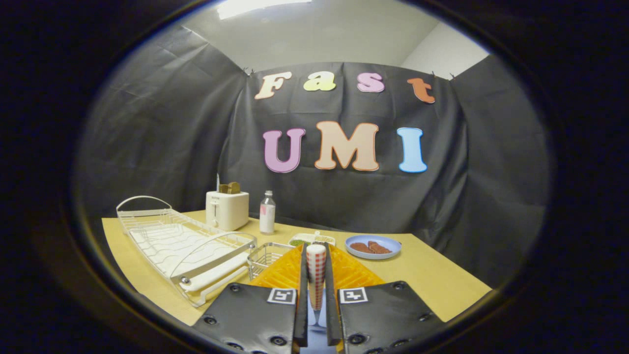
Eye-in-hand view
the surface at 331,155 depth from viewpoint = 91 centimeters
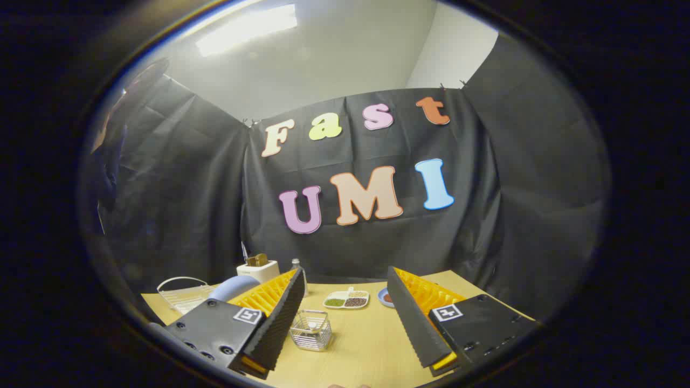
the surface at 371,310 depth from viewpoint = 48 centimeters
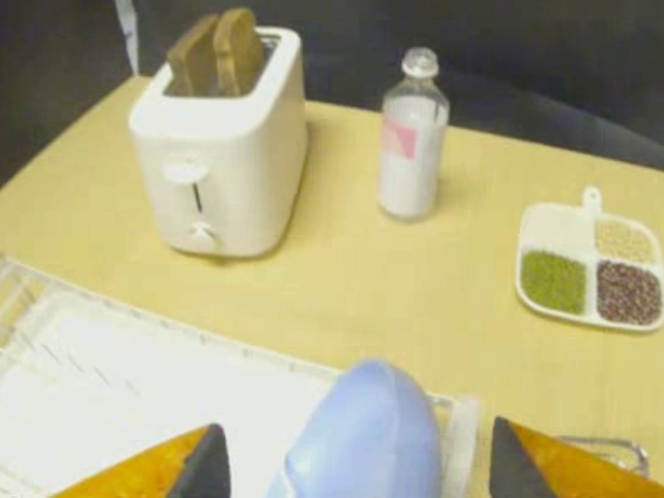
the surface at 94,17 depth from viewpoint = 72 centimeters
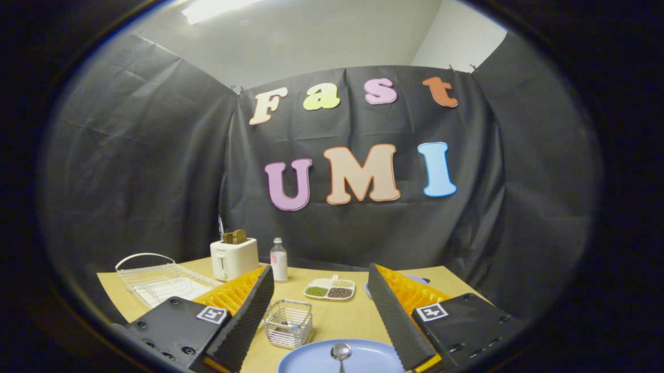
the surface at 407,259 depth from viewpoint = 78 centimeters
